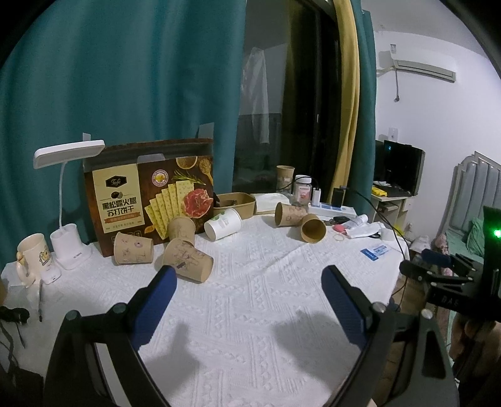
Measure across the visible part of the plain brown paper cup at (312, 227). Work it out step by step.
Real span: about 7.2 cm
Edges: (302, 238), (320, 220)
Apparent span = sqrt((320 - 302)^2 + (238 - 220)^2) = 25 px
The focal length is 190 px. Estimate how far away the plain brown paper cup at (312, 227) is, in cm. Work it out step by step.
Depth = focal length * real span / apparent span = 190 * 7.2 / 25 = 54.7 cm
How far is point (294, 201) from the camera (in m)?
0.76
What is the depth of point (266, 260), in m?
0.44
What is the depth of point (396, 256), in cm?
43.7
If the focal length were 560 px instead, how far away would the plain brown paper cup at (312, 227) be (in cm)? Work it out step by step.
Depth = focal length * real span / apparent span = 560 * 7.2 / 25 = 161.3 cm
